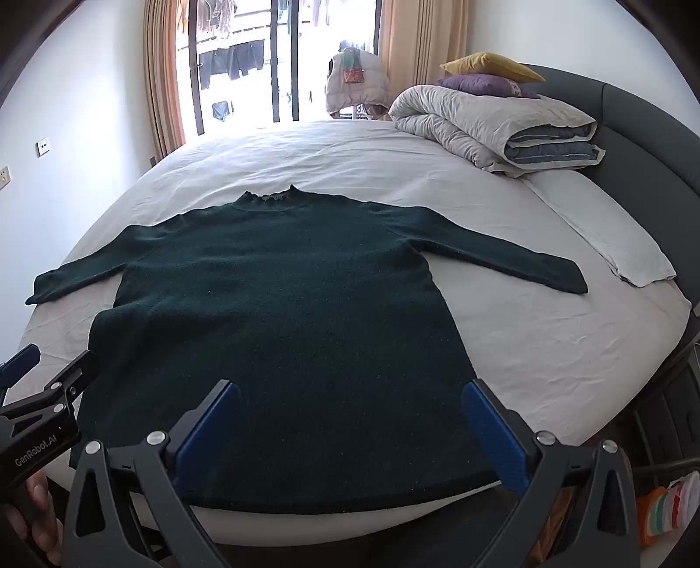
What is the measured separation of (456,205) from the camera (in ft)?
1.944

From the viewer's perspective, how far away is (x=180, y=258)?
38.0cm

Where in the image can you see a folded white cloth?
[613, 236]

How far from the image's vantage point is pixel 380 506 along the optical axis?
167 millimetres

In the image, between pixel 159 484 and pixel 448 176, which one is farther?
pixel 448 176

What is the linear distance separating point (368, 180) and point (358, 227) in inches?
10.35

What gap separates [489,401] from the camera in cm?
8.5

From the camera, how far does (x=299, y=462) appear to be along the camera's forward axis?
190 millimetres

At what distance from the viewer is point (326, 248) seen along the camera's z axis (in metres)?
0.406

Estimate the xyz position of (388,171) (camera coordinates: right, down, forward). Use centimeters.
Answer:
(10.6, -37.3, 70.6)

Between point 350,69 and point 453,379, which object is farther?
point 350,69

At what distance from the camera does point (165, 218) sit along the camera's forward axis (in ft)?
1.642

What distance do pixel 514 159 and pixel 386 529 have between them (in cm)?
112.6

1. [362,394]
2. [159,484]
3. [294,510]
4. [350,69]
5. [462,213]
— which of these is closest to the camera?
[159,484]

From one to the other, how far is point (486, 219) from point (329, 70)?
2095mm

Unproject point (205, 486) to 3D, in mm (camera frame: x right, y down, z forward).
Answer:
(-122, 155, 161)

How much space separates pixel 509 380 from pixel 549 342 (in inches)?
4.21

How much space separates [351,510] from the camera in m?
0.164
